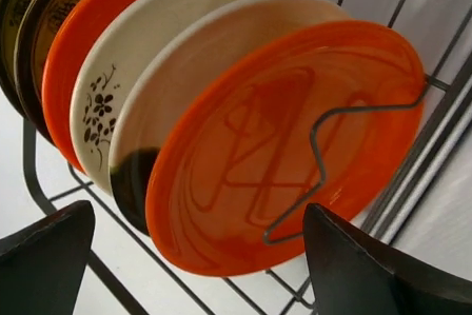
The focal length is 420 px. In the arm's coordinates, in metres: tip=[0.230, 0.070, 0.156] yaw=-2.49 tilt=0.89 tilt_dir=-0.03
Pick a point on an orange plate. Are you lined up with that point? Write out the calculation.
Orange plate: at (235, 162)
Spot straight below the gripper: (296, 166)
Gap right in the image ~ -0.012 m
Gap up in the image ~ 0.007 m
Image right, in the arm's axes = (cos(yaw), sin(yaw)) = (cos(-2.49), sin(-2.49)) = (-0.795, -0.606)
Image up, in the arm's axes = (-sin(yaw), cos(yaw)) = (0.606, -0.795)
Move = gap right * image right + gap up * image up = -0.012 * (-0.795, -0.606) + 0.007 * (0.606, -0.795) = (0.014, 0.002) m
Goal = tip + move = (0.230, 0.070) + (0.014, 0.002) = (0.244, 0.072) m
Length of the move = sqrt(0.014**2 + 0.002**2) = 0.014 m
Lined up (within 0.02 m)? 0.014 < 0.02, so yes
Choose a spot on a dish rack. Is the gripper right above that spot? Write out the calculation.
Dish rack: at (471, 57)
Spot straight below the gripper: (296, 166)
Gap right in the image ~ 0.045 m
Gap up in the image ~ 0.047 m
Image right, in the arm's axes = (cos(yaw), sin(yaw)) = (cos(-2.49), sin(-2.49)) = (-0.795, -0.606)
Image up, in the arm's axes = (-sin(yaw), cos(yaw)) = (0.606, -0.795)
Move = gap right * image right + gap up * image up = 0.045 * (-0.795, -0.606) + 0.047 * (0.606, -0.795) = (-0.007, -0.065) m
Goal = tip + move = (0.230, 0.070) + (-0.007, -0.065) = (0.223, 0.005) m
Length of the move = sqrt((-0.007)**2 + (-0.065)**2) = 0.065 m
Lined up (within 0.02 m)? 0.065 >= 0.02, so no
